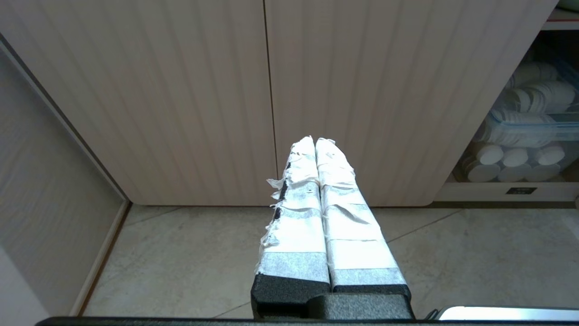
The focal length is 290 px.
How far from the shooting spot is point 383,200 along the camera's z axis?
2.700 ft

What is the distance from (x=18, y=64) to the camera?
21.58 inches

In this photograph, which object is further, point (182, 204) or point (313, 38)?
point (182, 204)

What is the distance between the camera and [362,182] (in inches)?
29.95

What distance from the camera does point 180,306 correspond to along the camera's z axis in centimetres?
71.4

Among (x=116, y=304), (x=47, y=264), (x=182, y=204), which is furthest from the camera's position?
(x=182, y=204)

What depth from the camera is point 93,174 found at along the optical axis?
75.5cm

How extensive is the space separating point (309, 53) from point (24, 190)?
60.6 cm

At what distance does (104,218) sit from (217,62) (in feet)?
1.908

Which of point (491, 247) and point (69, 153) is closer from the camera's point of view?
point (69, 153)

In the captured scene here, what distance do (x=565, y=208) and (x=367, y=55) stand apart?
85.8 cm

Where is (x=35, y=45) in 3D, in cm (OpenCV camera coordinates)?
(-42.6, -20.3, 48.5)

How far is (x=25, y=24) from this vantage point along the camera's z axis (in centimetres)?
45.9

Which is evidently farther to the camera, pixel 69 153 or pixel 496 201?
pixel 496 201

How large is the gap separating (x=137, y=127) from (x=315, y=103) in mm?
377

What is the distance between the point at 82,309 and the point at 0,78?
537 mm

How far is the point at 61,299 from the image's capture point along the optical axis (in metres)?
0.656

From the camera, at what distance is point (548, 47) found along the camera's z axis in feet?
2.899

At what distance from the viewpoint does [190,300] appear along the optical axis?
0.723 m

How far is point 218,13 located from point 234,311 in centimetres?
63.6

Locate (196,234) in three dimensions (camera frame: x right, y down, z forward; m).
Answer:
(-0.271, 0.194, 0.845)

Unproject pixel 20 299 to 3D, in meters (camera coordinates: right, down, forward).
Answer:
(-0.523, 0.257, 0.564)

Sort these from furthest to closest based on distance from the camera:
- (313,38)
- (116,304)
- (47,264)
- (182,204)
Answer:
(182,204) > (116,304) > (47,264) > (313,38)
